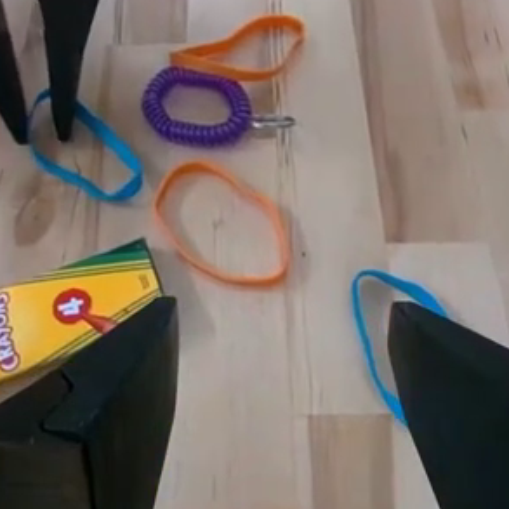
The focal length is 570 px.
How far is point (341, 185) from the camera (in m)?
0.255
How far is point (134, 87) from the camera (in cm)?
28.5
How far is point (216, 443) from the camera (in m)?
0.208
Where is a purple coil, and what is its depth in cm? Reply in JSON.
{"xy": [190, 134], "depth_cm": 26.2}
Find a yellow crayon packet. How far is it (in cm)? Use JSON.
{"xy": [16, 329], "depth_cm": 21.8}
